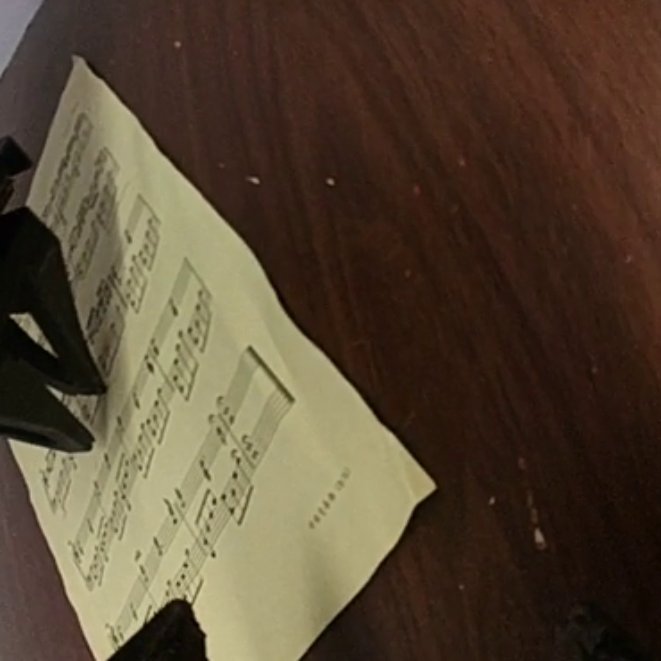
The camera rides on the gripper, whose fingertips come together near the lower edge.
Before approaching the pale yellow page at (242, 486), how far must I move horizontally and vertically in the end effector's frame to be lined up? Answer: 4.1 cm to the left / 2.6 cm down.
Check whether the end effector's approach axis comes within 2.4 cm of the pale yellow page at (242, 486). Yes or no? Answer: No.
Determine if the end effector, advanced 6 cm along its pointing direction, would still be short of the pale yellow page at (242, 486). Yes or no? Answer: Yes.
